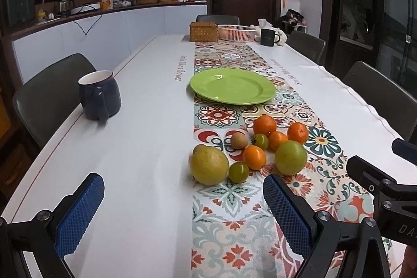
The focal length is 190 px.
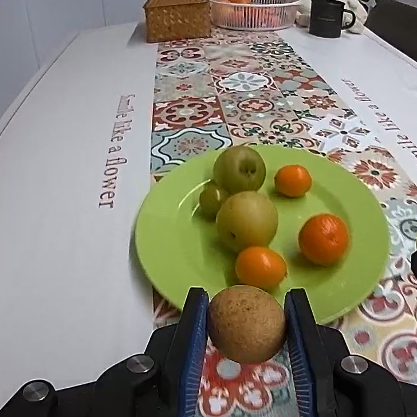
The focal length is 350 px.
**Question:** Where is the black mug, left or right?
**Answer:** right

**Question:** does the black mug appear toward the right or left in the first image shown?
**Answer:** left

